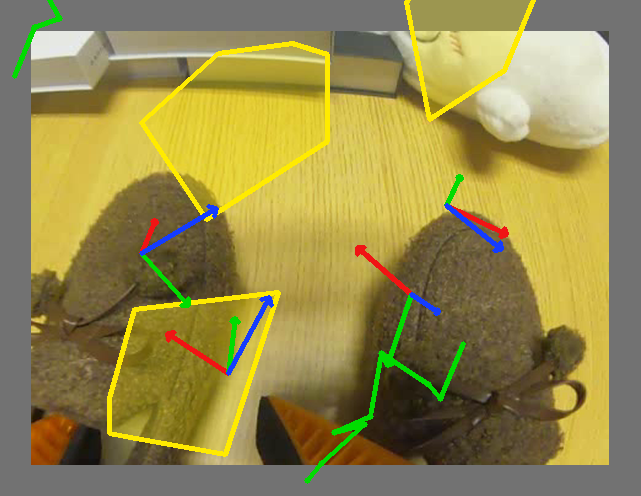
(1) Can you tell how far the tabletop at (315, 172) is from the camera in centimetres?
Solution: 25.8
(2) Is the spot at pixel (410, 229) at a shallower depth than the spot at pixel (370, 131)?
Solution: yes
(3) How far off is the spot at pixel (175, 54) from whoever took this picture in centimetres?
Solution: 24.4
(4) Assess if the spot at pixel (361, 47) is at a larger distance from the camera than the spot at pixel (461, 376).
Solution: yes
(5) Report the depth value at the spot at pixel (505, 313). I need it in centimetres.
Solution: 15.5
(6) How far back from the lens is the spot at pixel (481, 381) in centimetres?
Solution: 13.5
